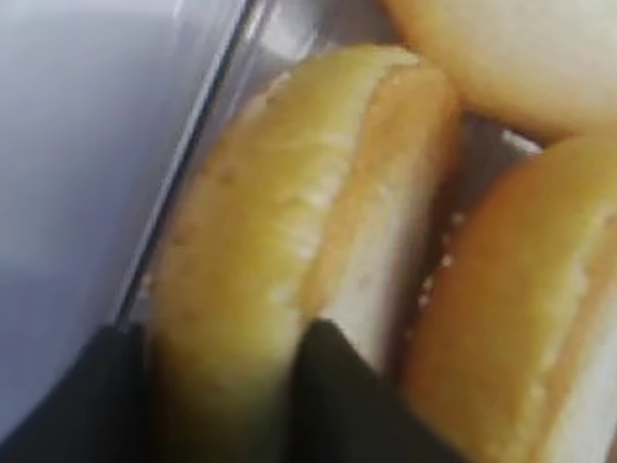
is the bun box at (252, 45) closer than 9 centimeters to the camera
no
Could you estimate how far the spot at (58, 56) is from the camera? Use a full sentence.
Relative to the camera, the spot at (58, 56) sits at a depth of 17 centimeters.
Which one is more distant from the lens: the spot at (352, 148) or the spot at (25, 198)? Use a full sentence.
Out of the spot at (352, 148) and the spot at (25, 198), the one further from the camera is the spot at (25, 198).
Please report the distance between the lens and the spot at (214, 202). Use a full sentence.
The camera is separated from the spot at (214, 202) by 11 centimeters.
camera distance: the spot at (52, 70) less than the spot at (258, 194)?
no
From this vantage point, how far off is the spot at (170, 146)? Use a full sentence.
Measured from the camera, the spot at (170, 146) is 18 centimeters away.
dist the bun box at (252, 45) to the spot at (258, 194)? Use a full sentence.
The direct distance between the bun box at (252, 45) and the spot at (258, 194) works out to 7 centimeters.
